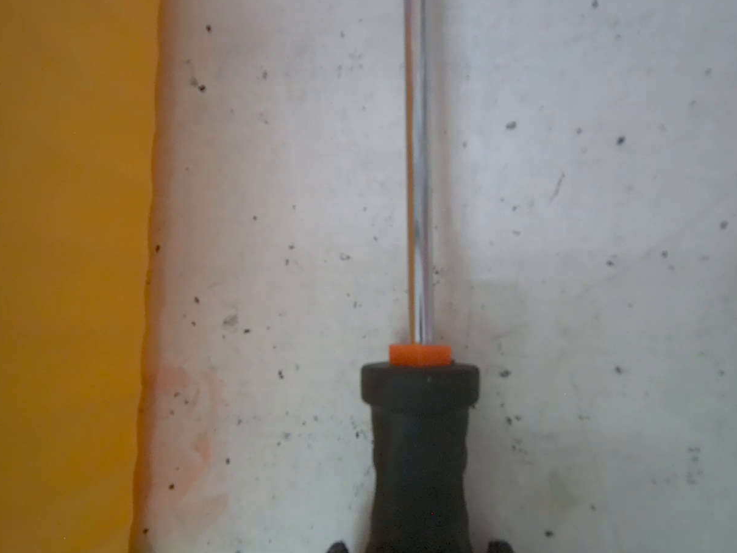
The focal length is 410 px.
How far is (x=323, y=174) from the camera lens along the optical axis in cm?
10.9

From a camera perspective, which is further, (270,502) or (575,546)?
(270,502)

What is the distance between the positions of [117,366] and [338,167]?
69mm

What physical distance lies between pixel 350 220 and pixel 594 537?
9.3 cm

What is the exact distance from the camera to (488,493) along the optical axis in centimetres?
9.2

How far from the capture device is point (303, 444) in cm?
10.5

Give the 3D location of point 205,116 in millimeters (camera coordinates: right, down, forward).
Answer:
(-41, -38, 119)

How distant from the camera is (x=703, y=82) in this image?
87 mm

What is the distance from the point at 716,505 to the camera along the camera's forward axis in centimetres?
7.9

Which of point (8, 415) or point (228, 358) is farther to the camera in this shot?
point (228, 358)

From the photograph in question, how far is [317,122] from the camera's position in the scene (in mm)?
111

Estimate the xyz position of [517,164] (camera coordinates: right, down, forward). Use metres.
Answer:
(0.036, -0.024, 0.097)

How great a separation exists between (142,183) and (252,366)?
49mm

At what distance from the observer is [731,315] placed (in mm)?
82

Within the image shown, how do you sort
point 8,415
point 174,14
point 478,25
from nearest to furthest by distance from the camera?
1. point 8,415
2. point 478,25
3. point 174,14

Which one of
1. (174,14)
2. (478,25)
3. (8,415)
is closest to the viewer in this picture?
(8,415)

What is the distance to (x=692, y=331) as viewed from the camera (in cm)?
8.3

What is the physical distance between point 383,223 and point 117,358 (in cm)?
6.9

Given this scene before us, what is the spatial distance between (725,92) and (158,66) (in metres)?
0.14

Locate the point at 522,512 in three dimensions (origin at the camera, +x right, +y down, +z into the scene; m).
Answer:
(0.037, 0.053, 0.089)

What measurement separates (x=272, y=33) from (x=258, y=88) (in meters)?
0.01

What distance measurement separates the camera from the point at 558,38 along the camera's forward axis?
97 millimetres
